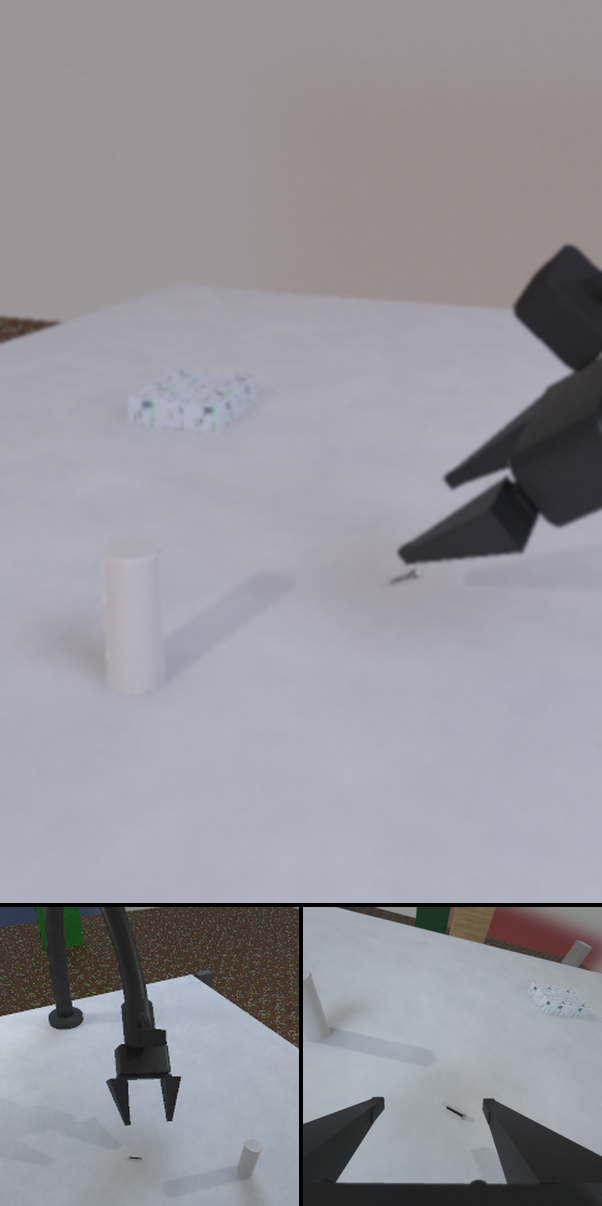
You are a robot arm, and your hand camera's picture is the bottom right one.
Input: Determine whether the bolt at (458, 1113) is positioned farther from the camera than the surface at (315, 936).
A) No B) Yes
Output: A
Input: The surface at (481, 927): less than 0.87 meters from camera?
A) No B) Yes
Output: A
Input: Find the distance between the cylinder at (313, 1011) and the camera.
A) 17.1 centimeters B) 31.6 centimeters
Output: A
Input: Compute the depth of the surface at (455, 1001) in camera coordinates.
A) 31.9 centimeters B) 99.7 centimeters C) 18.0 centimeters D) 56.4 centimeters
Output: A
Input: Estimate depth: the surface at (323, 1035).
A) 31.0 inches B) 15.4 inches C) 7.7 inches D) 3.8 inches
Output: C
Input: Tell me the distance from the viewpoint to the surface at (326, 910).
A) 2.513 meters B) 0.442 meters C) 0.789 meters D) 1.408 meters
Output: B
